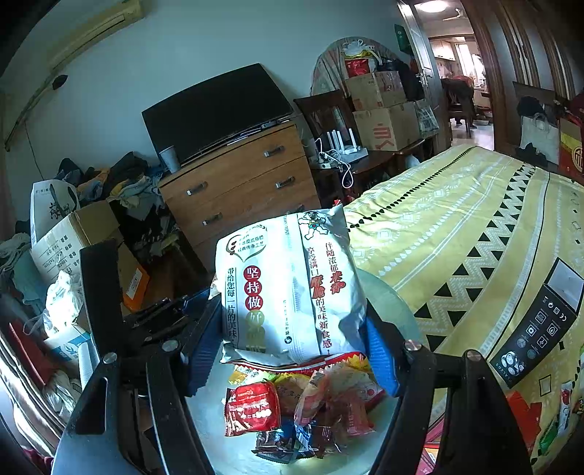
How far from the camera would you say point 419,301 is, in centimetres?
approx. 36.3 cm

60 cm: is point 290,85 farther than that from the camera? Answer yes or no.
yes

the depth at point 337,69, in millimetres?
approx. 1330 mm

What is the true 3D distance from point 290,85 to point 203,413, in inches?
approx. 68.0 in

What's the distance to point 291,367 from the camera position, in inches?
approx. 3.5 in

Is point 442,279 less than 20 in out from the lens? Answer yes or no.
yes

